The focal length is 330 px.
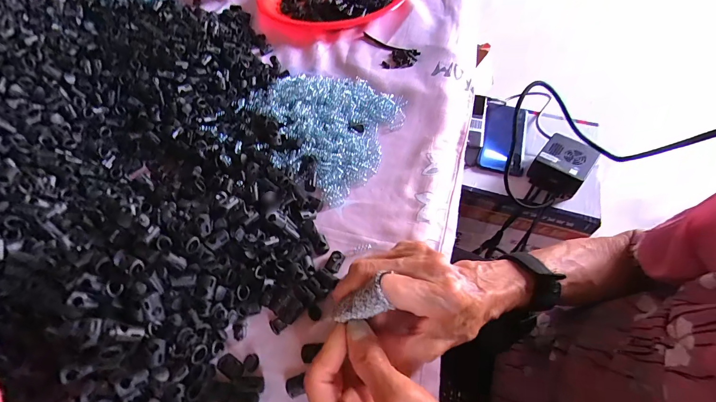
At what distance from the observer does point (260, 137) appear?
39.0 cm

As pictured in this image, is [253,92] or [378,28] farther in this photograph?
[378,28]

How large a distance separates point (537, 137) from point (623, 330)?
14.84 inches

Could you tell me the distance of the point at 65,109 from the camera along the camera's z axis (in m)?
0.389

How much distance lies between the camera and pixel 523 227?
56.2cm

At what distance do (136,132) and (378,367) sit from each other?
1.295 feet

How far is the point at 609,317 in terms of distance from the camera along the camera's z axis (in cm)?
30.7

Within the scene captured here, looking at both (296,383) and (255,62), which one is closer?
(296,383)

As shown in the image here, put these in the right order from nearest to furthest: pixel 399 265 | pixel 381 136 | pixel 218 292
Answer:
1. pixel 399 265
2. pixel 218 292
3. pixel 381 136

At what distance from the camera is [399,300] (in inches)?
8.16

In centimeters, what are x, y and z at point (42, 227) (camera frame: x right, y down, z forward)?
(-28.4, 2.4, 29.9)

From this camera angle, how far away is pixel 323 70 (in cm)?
48.6

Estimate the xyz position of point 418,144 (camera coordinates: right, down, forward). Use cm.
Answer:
(7.1, -6.7, 39.0)

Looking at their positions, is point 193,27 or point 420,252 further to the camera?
point 193,27

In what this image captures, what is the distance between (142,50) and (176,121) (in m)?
0.111

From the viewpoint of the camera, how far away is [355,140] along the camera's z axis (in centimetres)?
38.1

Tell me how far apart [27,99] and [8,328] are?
0.861 ft

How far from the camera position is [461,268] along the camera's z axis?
285mm

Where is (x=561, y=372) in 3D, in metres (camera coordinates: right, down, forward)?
(0.185, 0.157, 0.303)

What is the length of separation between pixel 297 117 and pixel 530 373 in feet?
1.194

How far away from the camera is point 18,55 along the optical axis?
0.378 meters

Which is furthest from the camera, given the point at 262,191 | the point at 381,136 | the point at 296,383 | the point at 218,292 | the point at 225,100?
the point at 225,100

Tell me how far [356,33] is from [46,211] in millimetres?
458
